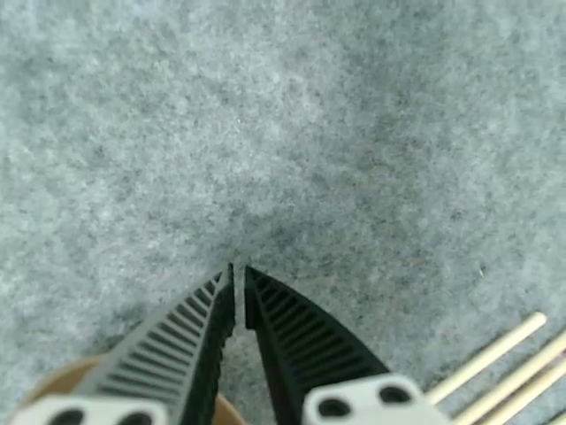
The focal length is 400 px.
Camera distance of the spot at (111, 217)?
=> 5.0 inches
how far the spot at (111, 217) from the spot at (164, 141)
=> 1.2 inches
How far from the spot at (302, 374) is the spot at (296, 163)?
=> 2.8 inches
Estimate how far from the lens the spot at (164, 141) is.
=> 4.9 inches
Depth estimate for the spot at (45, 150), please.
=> 4.7 inches
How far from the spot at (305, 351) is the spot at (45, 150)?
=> 3.7 inches
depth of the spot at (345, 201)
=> 5.6 inches
